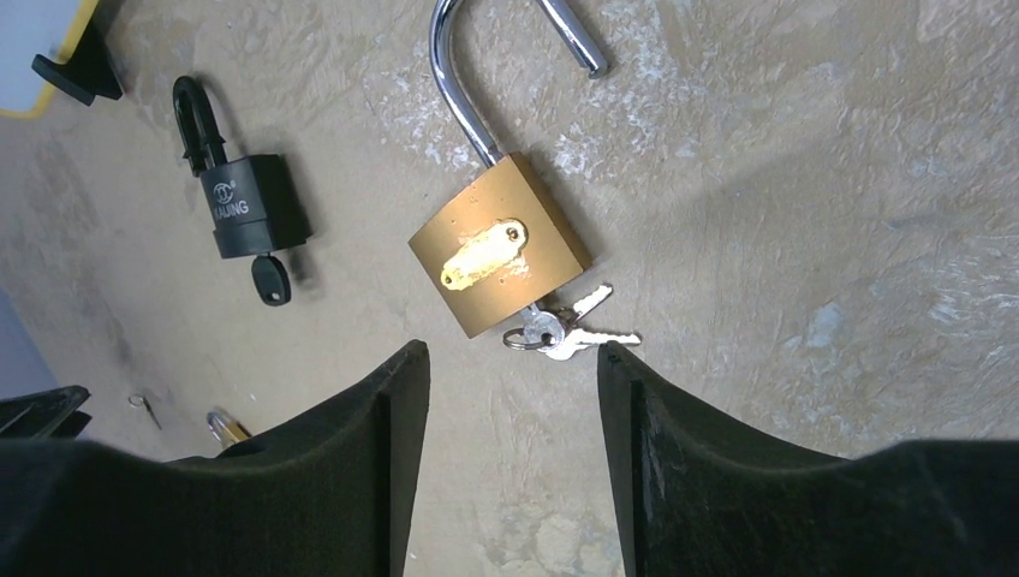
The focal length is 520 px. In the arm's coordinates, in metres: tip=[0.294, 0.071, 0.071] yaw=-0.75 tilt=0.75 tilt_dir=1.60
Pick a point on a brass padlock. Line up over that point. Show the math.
Brass padlock: pixel (500, 251)
Where the gripper would land: (605, 284)
Offset right in the picture ~ -0.036 m
Offset up in the picture ~ 0.010 m
Picture right, in the arm's axes = (cos(yaw), sin(yaw)) = (cos(-0.75), sin(-0.75)) = (0.732, -0.682)
Picture up, in the arm's axes = (-sin(yaw), cos(yaw)) = (0.682, 0.732)
Move = offset right * picture right + offset up * picture up = -0.036 * (0.732, -0.682) + 0.010 * (0.682, 0.732) = (-0.020, 0.032) m
Target = tip + move = (0.294, 0.071) + (-0.020, 0.032) = (0.274, 0.103) m
Distance to move = sqrt((-0.020)**2 + 0.032**2) = 0.038 m
Lined up already (within 0.02 m)? 0.038 >= 0.02, so no
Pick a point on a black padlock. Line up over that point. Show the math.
Black padlock: pixel (260, 216)
Where the gripper would land: (605, 284)
Offset right in the picture ~ -0.173 m
Offset up in the picture ~ 0.010 m
Picture right, in the arm's axes = (cos(yaw), sin(yaw)) = (cos(-0.75), sin(-0.75)) = (0.732, -0.682)
Picture up, in the arm's axes = (-sin(yaw), cos(yaw)) = (0.682, 0.732)
Move = offset right * picture right + offset up * picture up = -0.173 * (0.732, -0.682) + 0.010 * (0.682, 0.732) = (-0.120, 0.125) m
Target = tip + move = (0.294, 0.071) + (-0.120, 0.125) = (0.174, 0.196) m
Distance to move = sqrt((-0.120)**2 + 0.125**2) = 0.173 m
Lined up already (within 0.02 m)? 0.173 >= 0.02, so no
